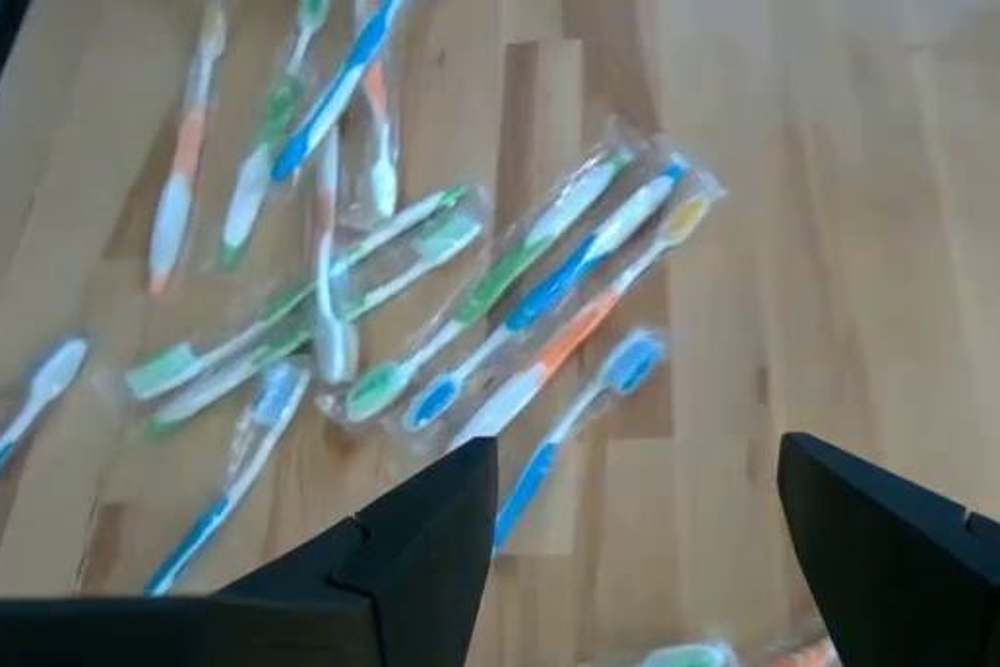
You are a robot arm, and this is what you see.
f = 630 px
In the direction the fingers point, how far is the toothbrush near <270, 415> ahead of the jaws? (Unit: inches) 6.5 inches
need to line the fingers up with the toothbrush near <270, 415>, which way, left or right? left
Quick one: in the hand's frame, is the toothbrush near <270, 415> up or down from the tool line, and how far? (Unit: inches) down by 3.0 inches
